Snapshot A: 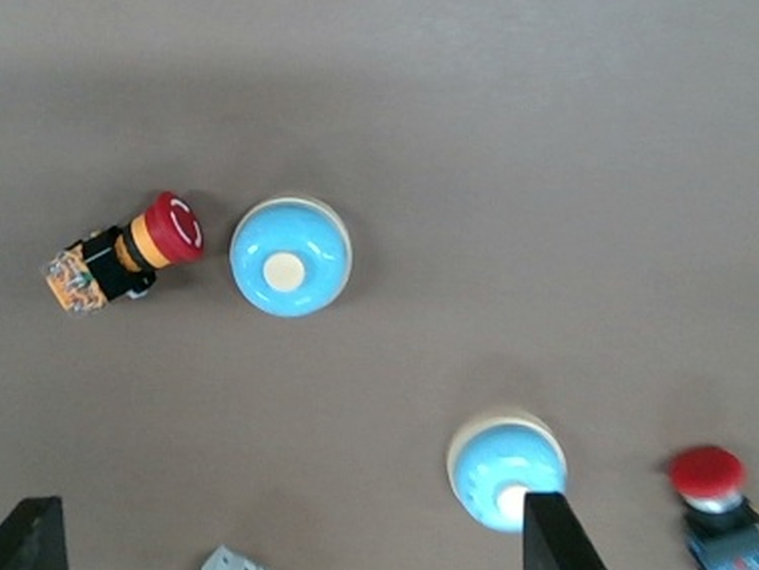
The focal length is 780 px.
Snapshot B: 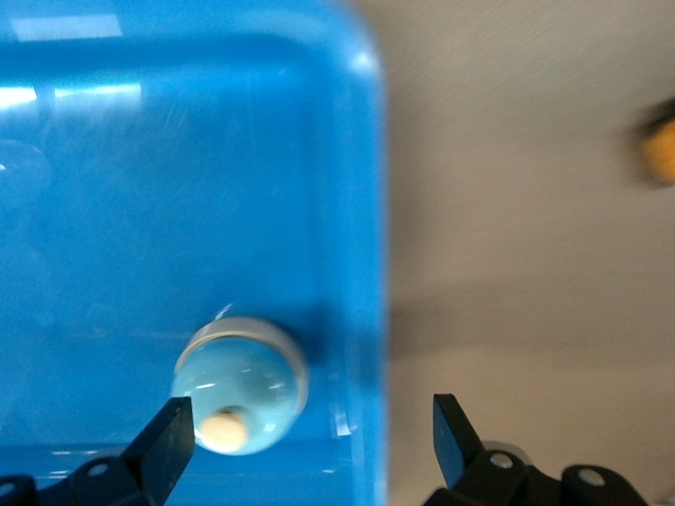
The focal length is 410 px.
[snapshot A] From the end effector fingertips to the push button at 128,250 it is 256 mm.
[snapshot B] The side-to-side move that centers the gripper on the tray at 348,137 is 14 mm right.
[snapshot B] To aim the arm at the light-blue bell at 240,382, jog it 31 mm left and 5 mm up.
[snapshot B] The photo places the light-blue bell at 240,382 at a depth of 172 mm.
